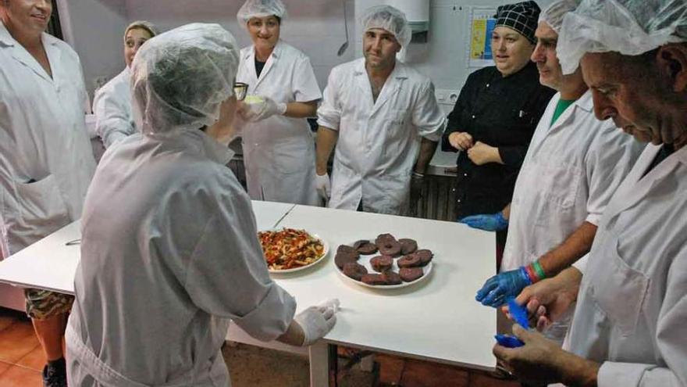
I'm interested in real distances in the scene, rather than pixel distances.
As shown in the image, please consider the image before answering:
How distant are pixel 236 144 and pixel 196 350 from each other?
2378 mm

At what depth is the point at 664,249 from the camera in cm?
84

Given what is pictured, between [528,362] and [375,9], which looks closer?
[528,362]

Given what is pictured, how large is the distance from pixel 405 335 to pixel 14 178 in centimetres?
175

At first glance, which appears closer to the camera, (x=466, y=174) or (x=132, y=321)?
(x=132, y=321)

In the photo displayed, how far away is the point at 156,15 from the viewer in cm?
363

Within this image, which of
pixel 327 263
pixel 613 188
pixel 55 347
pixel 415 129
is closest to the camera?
pixel 613 188

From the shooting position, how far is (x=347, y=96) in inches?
102

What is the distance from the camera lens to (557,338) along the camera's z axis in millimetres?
1628

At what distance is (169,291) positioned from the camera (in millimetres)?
1001

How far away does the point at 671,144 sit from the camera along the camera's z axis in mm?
924

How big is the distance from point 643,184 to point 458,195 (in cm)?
150

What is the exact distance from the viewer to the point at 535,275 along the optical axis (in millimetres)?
1515

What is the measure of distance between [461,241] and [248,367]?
3.82ft

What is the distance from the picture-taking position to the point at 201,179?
98 centimetres

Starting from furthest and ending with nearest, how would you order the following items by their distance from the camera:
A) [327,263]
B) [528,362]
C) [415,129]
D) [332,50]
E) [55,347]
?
[332,50] > [415,129] > [55,347] > [327,263] > [528,362]

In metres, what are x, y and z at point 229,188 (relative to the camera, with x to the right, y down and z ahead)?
(-0.24, -0.01, 1.00)

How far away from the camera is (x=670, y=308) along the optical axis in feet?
2.62

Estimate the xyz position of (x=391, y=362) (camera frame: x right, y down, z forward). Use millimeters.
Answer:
(247, 868, 2463)

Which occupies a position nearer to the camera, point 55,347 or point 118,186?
point 118,186

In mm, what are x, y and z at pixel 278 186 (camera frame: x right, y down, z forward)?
(-404, -43, 2963)

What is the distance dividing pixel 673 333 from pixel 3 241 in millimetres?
2357

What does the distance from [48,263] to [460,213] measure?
179 cm
